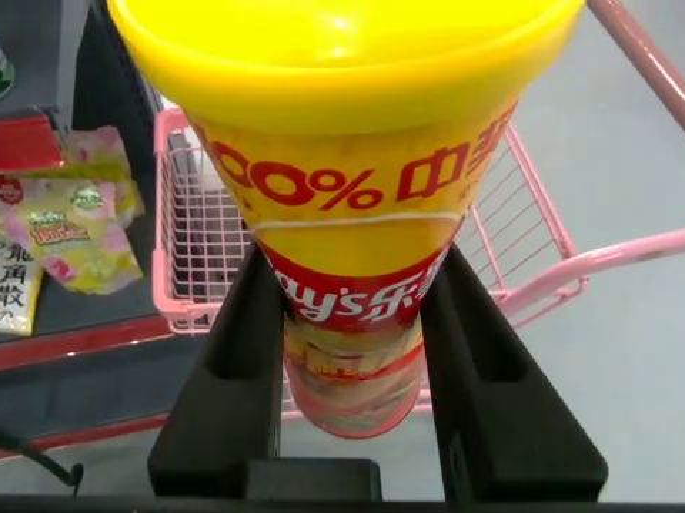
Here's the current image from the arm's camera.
Tell me whether the surface at (667, 141) is closer to the camera than the pink cart located at (655, 247). Yes or no? Answer: no
As seen in the photo, which lies farther from the camera: the surface at (141, 423) or the surface at (591, 345)? Answer: the surface at (591, 345)
Depth to the surface at (40, 231), please. Answer: 0.599 meters
Camera-to-surface at (30, 452) range? Answer: 0.958 meters
